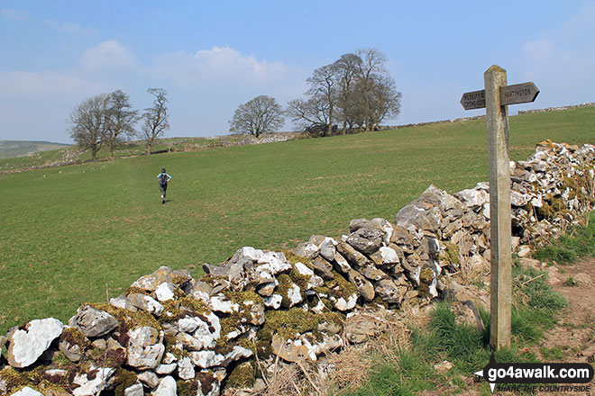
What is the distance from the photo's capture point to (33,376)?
10.9 feet

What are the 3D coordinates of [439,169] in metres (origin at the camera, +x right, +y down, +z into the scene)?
(7.86, -1.57, 21.23)

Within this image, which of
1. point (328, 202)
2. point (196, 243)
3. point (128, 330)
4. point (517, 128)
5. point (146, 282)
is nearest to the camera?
point (128, 330)

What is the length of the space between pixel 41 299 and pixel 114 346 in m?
5.26

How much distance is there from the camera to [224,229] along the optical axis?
42.2 feet

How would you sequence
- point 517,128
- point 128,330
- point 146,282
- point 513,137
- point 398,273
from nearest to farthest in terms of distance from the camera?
point 128,330 < point 146,282 < point 398,273 < point 513,137 < point 517,128

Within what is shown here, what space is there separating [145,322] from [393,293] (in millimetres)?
3480

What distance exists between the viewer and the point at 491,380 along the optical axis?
162 inches

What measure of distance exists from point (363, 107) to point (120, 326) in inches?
2299

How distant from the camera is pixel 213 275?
204 inches

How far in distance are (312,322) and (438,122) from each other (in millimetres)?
53599

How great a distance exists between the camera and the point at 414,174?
20578 mm

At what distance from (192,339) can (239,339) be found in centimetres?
59

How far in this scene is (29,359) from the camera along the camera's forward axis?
11.0 feet

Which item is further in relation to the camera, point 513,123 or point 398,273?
point 513,123

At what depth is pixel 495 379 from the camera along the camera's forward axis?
13.5ft

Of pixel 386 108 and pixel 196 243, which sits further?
pixel 386 108

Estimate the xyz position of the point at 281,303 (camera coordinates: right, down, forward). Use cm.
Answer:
(-21, 139, 504)

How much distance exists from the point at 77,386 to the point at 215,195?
1721 cm

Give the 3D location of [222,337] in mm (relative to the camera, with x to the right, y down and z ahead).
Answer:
(-853, 1589, 4348)

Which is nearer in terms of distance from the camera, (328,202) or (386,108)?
(328,202)

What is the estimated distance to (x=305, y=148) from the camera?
140ft

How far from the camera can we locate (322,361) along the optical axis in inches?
188
